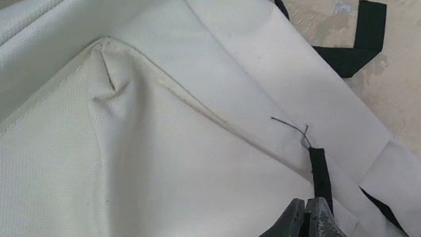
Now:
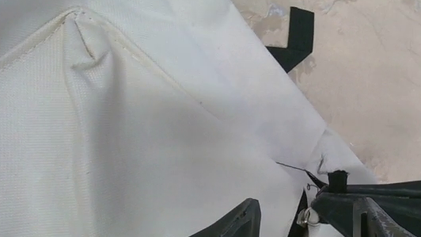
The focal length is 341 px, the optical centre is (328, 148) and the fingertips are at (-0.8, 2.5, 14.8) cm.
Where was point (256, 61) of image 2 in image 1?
[303, 71]
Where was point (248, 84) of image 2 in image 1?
[292, 94]
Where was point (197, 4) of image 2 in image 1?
[233, 14]
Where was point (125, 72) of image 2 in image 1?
[149, 96]
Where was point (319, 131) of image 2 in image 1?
[381, 142]
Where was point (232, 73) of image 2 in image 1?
[273, 84]
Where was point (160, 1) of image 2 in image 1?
[189, 18]
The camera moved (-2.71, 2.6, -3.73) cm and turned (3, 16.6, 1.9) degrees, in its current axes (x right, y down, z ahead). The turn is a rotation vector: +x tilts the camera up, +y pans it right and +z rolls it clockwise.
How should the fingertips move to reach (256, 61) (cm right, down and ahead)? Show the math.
Same point in image 1: (303, 71)
Lens distortion: small
With the camera's turn undone = (303, 71) rotated by (-3, -16.6, -1.9) degrees = (197, 88)
Disparity in x = 197 - 256 = -59 px
Pixels from centre = 197 - 328 = -131 px
Depth = (focal length × move right - pixels from centre × move ahead) / disparity = (341 × (-2.71) - (-131) × (-3.73)) / (-59) = (-924.11 - 488.63) / (-59) = -1412.74 / (-59) = 23.9 cm
Right of the camera = (x - centre x) × depth / focal length = (256 - 328) × 23.9 / 341 = -5.0 cm
Down from the camera = (y - centre y) × depth / focal length = (61 - 148) × 23.9 / 341 = -6.1 cm
From the fingertips = (right, down, depth) - fingertips = (-5.0, -6.1, 23.9) - (-0.8, 2.5, 14.8) = (-4.2, -8.6, 9.1) cm
Between the fingers? no
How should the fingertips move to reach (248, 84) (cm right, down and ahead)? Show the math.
Same point in image 1: (292, 94)
Lens distortion: small
With the camera's turn undone = (292, 94) rotated by (-3, -16.6, -1.9) degrees = (185, 112)
Disparity in x = 185 - 248 = -63 px
Pixels from centre = 185 - 328 = -143 px
Depth = (focal length × move right - pixels from centre × move ahead) / disparity = (341 × (-2.71) - (-143) × (-3.73)) / (-63) = (-924.11 - 533.39) / (-63) = -1457.5 / (-63) = 23.1 cm
Right of the camera = (x - centre x) × depth / focal length = (248 - 328) × 23.1 / 341 = -5.4 cm
Down from the camera = (y - centre y) × depth / focal length = (84 - 148) × 23.1 / 341 = -4.3 cm
From the fingertips = (right, down, depth) - fingertips = (-5.4, -4.3, 23.1) - (-0.8, 2.5, 14.8) = (-4.6, -6.8, 8.3) cm
Between the fingers? no
